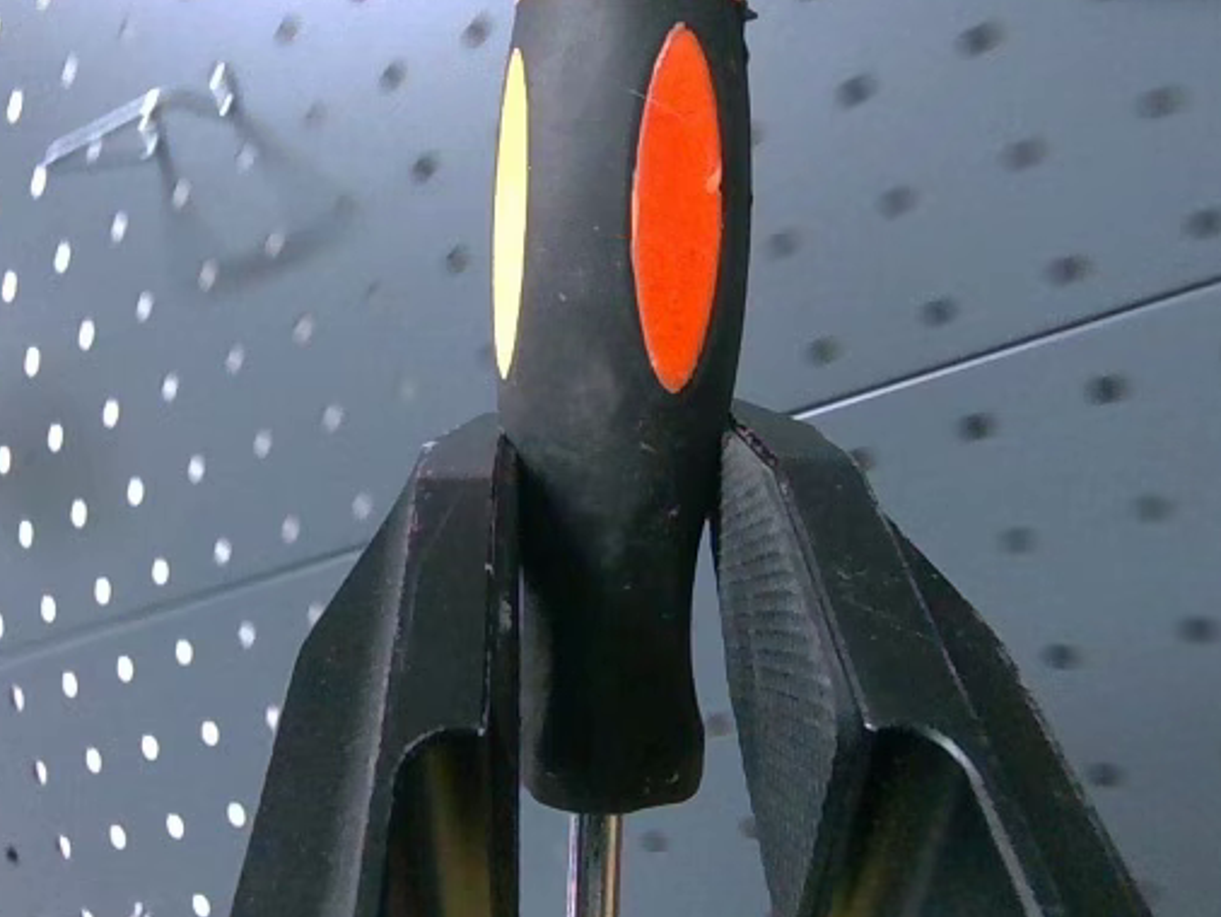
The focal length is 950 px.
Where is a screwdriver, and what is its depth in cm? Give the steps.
Pixel: (623, 138)
Edge pixels: (500, 407), (727, 417)
Size in pixels = sqrt((727 - 500)^2 + (417 - 407)^2) = 227 px
Actual size ≈ 2.1 cm
Distance = focal length * actual size / size in pixels = 950 * 2.1 / 227 = 8.8 cm
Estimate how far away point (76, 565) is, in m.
0.29
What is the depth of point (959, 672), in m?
0.06
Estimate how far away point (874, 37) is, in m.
0.20
